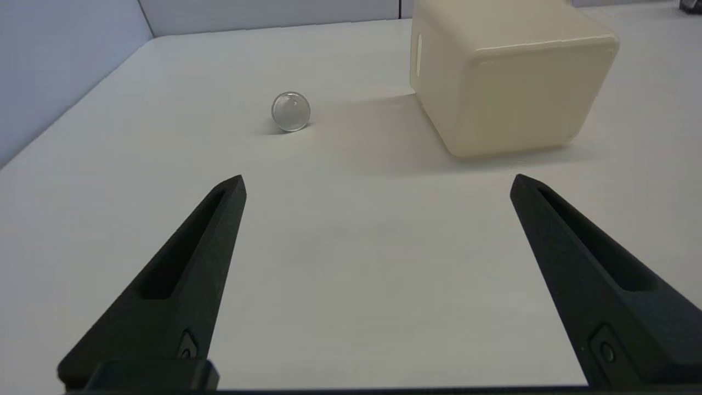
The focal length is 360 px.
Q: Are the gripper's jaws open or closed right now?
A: Open
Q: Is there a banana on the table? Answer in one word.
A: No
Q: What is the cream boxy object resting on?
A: A white tabletop
Q: Ignore everything else; how wide is the thing located at (291, 111) (cm)?
A: around 3.7 cm
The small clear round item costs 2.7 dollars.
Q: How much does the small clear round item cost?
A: 2.7 dollars
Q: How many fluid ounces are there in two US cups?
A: Two US cups hold 16 US fluid ounces.
Q: how far away is the thing located at (291, 111) from the camera in this shot
I need it in cm.
A: around 33.2 cm
